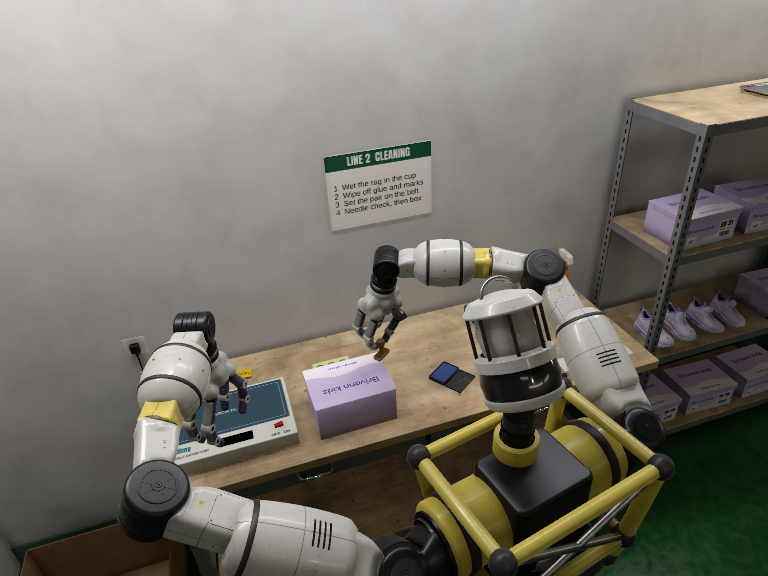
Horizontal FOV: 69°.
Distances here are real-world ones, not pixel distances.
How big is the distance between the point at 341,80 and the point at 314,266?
71.8 cm

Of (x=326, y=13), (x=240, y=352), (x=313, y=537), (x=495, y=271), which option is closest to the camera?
(x=313, y=537)

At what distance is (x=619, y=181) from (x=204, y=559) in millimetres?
2253

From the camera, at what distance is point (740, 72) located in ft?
7.96

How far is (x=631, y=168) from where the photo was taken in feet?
8.21

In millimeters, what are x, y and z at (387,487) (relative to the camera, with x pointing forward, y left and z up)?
(2488, -16, -886)

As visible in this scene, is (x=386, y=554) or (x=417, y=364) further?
(x=417, y=364)

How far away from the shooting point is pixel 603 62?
219.5cm

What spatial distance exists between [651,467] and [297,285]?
57.90 inches

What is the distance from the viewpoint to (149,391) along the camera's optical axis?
120.7cm

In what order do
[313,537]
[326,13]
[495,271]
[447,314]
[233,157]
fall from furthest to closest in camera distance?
[447,314] > [233,157] > [326,13] > [495,271] > [313,537]

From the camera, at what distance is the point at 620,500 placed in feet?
3.72

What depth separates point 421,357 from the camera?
2.28 meters

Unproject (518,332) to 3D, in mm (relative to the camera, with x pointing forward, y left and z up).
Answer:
(1116, -268, -89)

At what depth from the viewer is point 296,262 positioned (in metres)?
2.21

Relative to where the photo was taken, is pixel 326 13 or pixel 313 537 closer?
pixel 313 537

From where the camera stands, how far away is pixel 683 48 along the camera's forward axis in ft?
7.47

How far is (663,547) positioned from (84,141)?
277.0 cm

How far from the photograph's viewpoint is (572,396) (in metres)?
1.38

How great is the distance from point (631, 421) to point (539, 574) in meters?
0.43

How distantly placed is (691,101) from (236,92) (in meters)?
1.75

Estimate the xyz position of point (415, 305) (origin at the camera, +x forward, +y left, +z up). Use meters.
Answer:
(2.509, -0.141, -0.078)

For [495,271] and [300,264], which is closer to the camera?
[495,271]
